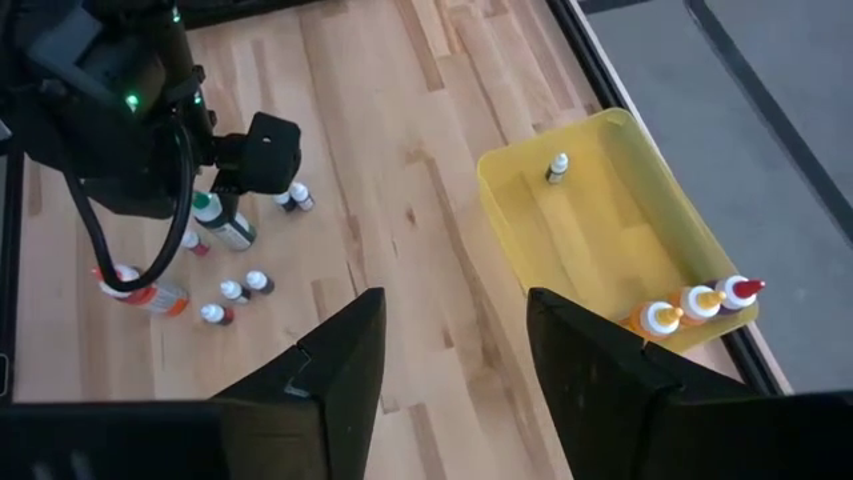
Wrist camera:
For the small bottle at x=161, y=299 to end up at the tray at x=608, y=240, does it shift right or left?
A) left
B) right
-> B
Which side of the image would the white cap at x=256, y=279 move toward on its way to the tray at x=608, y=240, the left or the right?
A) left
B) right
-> B
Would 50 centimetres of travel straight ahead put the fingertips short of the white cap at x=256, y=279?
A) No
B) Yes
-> A
